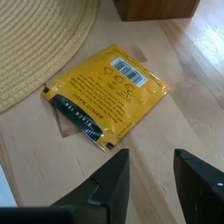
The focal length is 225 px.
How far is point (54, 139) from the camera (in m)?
0.143
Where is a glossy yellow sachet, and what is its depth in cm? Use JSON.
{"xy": [105, 93], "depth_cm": 16.1}
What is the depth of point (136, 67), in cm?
17.9
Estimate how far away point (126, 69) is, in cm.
17.6
